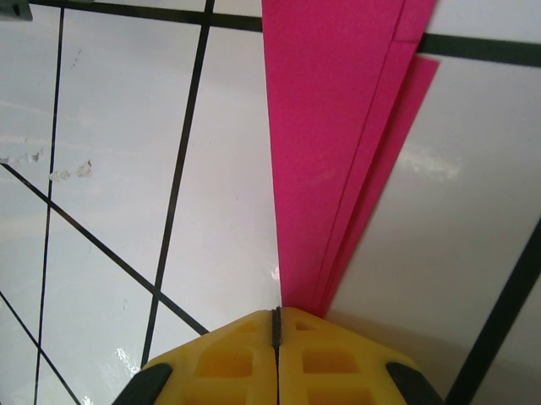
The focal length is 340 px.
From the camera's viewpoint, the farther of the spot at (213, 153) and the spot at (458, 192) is the spot at (213, 153).
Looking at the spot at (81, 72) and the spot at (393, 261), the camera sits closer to the spot at (393, 261).
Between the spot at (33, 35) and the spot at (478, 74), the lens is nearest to the spot at (478, 74).
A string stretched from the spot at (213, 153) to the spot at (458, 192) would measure 7.1 centimeters.
